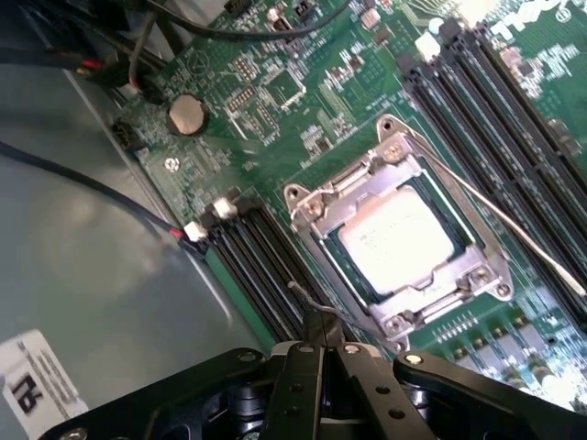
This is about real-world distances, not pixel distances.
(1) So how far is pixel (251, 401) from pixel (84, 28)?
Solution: 21.5 cm
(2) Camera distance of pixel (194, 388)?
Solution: 8.8 cm
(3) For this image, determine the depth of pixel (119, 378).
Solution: 12.0 cm
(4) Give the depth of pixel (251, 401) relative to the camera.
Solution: 9.8 cm
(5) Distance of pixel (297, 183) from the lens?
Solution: 18.3 cm
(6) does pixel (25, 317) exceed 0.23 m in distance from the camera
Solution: No
